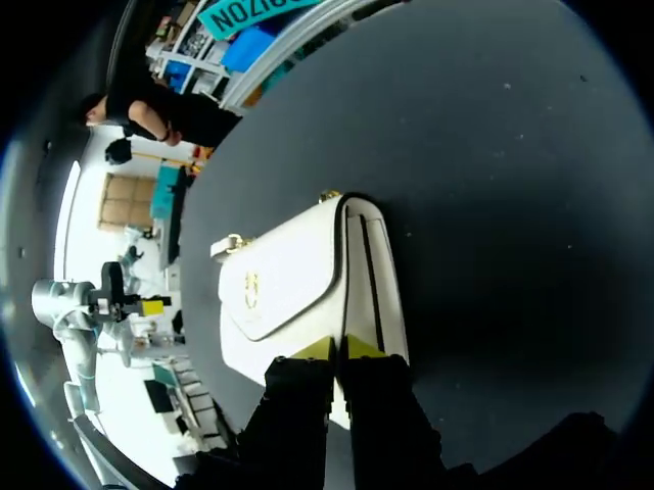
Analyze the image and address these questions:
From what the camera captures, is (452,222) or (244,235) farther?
(244,235)

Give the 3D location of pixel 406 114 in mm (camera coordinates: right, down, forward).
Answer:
(56, -115, 145)

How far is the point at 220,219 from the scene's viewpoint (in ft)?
1.251

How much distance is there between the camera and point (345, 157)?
18.4 centimetres

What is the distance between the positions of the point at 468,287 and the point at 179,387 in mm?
2129

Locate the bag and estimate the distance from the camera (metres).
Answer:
(295, 295), 0.132 metres

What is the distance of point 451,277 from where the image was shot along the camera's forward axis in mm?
123

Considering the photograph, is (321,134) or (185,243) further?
(185,243)

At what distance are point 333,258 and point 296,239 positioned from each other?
3.5cm

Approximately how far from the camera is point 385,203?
0.157 m

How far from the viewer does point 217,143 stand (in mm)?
1043

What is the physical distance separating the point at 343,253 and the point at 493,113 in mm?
147

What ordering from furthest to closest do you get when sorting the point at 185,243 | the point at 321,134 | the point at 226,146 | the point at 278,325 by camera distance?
the point at 185,243, the point at 226,146, the point at 321,134, the point at 278,325

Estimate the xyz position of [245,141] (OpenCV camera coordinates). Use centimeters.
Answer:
(-17.5, -21.3, 34.2)

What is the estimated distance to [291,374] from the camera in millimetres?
74

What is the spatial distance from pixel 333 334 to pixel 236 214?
0.291 m

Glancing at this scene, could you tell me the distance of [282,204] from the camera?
0.787ft

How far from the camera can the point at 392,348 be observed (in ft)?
0.383
